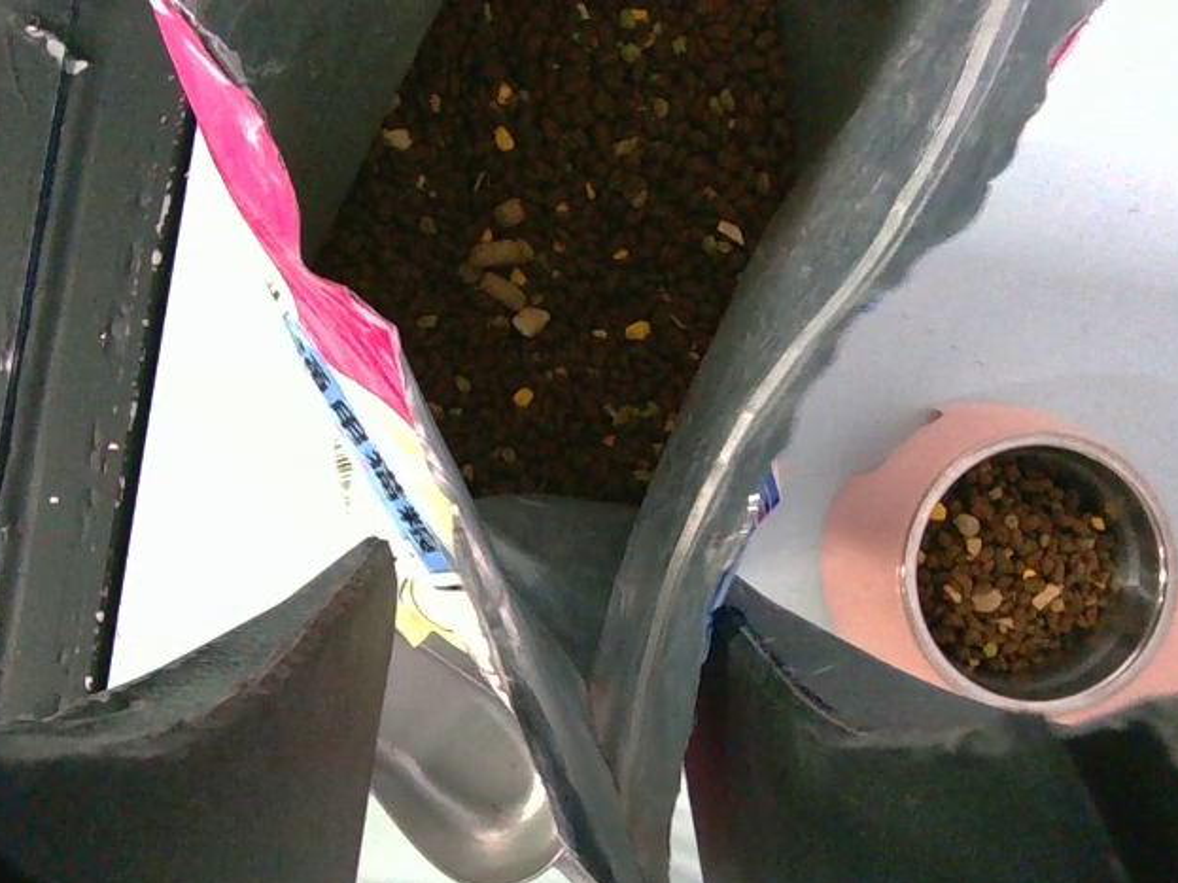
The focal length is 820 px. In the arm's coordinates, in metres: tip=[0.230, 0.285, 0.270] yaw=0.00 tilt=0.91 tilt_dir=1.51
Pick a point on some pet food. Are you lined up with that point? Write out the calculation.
Pet food: pixel (570, 227)
Going straight down, the gripper lands at: (495, 504)
Error right in the picture ≈ 0.030 m
Error up in the picture ≈ 0.114 m
Picture right, in the arm's axes = (cos(yaw), sin(yaw)) = (cos(0.00), sin(0.00)) = (1.000, 0.000)
Picture up, in the arm's axes = (-sin(yaw), cos(yaw)) = (0.000, 1.000)
Move = error right × picture right + error up × picture up = 0.030 × (1.000, 0.000) + 0.114 × (0.000, 1.000) = (0.030, 0.114) m
New position = tip + move = (0.230, 0.285) + (0.030, 0.114) = (0.260, 0.399) m
Length of the move = √(0.030² + 0.114²) = 0.118 m
Lined up (within 0.02 m)? 0.118 ≥ 0.02, so no
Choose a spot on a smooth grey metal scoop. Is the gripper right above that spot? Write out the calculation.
Smooth grey metal scoop: pixel (456, 795)
Going straight down, the gripper lands at: (495, 504)
Error right in the picture ≈ -0.022 m
Error up in the picture ≈ -0.145 m
Picture right, in the arm's axes = (cos(yaw), sin(yaw)) = (cos(0.00), sin(0.00)) = (1.000, 0.000)
Picture up, in the arm's axes = (-sin(yaw), cos(yaw)) = (0.000, 1.000)
Move = error right × picture right + error up × picture up = -0.022 × (1.000, 0.000) + (-0.145) × (0.000, 1.000) = (-0.022, -0.145) m
New position = tip + move = (0.230, 0.285) + (-0.022, -0.145) = (0.208, 0.140) m
Length of the move = √((-0.022)² + (-0.145)²) = 0.147 m
Lined up (within 0.02 m)? 0.147 ≥ 0.02, so no
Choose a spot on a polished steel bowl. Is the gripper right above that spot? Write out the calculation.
Polished steel bowl: pixel (1160, 549)
Going straight down, the gripper lands at: (495, 504)
Error right in the picture ≈ 0.309 m
Error up in the picture ≈ -0.024 m
Picture right, in the arm's axes = (cos(yaw), sin(yaw)) = (cos(0.00), sin(0.00)) = (1.000, 0.000)
Picture up, in the arm's axes = (-sin(yaw), cos(yaw)) = (0.000, 1.000)
Move = error right × picture right + error up × picture up = 0.309 × (1.000, 0.000) + (-0.024) × (0.000, 1.000) = (0.309, -0.024) m
New position = tip + move = (0.230, 0.285) + (0.309, -0.024) = (0.539, 0.261) m
Length of the move = √(0.309² + (-0.024)²) = 0.310 m
Lined up (within 0.02 m)? 0.310 ≥ 0.02, so no
